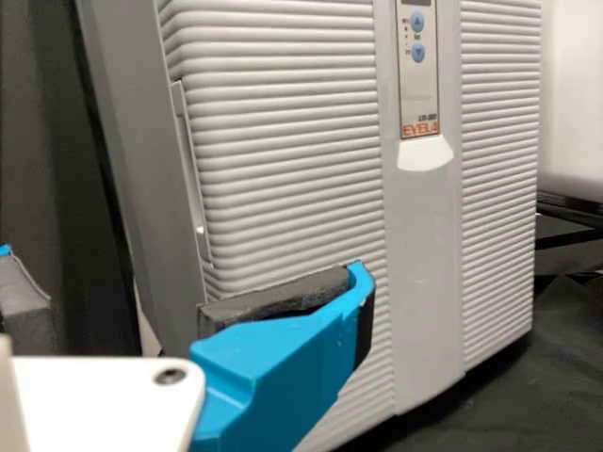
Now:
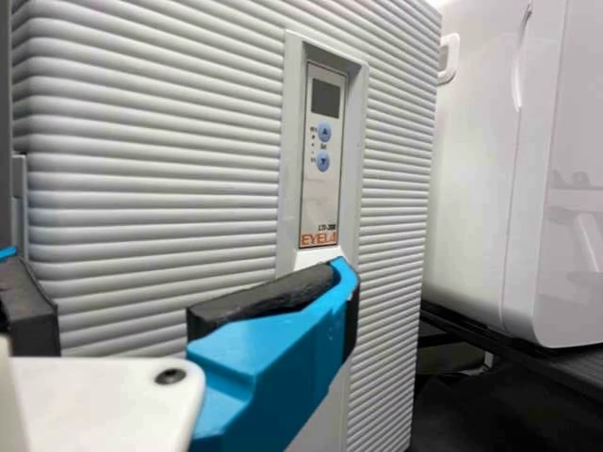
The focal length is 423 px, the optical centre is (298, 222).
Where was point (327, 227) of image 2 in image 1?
[427, 117]
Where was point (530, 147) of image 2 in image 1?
out of view
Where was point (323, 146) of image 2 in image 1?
[417, 36]
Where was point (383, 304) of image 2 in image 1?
[494, 190]
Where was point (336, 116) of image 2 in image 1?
[428, 4]
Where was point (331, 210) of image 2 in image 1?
[430, 100]
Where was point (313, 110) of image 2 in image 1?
[403, 2]
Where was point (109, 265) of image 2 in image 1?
[249, 156]
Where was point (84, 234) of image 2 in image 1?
[229, 133]
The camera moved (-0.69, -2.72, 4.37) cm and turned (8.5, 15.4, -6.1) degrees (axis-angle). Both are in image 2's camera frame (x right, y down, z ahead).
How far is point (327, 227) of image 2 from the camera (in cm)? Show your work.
In image 1: (427, 117)
Lens distortion: small
Corrected for the turn = (427, 117) rotated by (-8.5, -15.4, 6.1) degrees = (314, 193)
Shift in y = 193 − 227 = -34 px
Pixels from centre = 193 − 222 = -29 px
Depth = (focal length × move down − pixels from centre × move ahead) ÷ shift = (423 × (-2.72) − (-29) × 4.37) ÷ (-34) = (-1150.56 − (-126.73)) ÷ (-34) = -1023.83 ÷ (-34) = 30.1 cm
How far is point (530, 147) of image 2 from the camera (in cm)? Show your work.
In image 1: out of view, so can't triangulate
Depth by eye ≈ 36.5 cm
